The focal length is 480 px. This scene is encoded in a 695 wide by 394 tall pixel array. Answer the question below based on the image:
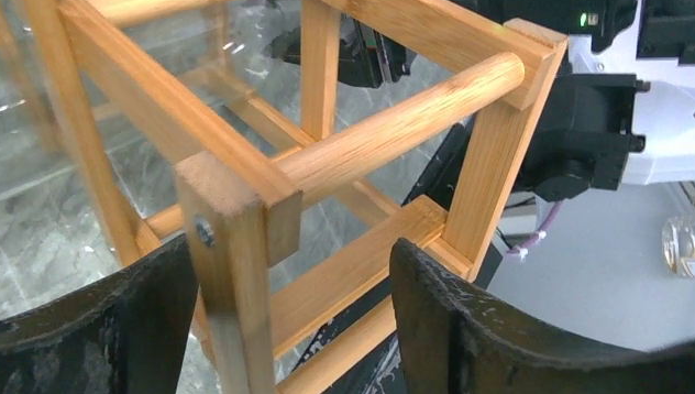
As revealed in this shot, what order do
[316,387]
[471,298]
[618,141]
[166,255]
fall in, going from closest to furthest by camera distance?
1. [471,298]
2. [166,255]
3. [316,387]
4. [618,141]

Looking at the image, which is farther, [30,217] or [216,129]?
[30,217]

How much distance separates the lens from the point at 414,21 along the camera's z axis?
16.9 cm

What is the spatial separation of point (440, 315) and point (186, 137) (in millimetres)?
65

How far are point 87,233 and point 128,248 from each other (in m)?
0.098

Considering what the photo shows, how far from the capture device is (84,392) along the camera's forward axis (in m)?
0.073

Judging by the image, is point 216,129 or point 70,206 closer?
point 216,129

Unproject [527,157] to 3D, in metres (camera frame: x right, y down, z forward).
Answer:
(0.139, -0.031, 0.379)

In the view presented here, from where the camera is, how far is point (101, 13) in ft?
0.469

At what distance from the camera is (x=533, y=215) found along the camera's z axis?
47.2 cm

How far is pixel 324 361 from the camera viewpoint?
6.92 inches

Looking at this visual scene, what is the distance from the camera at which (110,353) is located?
0.083 meters

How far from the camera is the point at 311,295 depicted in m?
0.187

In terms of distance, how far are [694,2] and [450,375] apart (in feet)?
0.689

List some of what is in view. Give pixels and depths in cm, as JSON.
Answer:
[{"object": "corner post", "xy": [228, 241], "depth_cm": 8.9}]

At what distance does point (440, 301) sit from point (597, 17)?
0.201 meters

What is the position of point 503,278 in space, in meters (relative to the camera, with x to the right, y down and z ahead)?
(0.152, 0.080, 0.479)

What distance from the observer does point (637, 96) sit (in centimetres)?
34.8
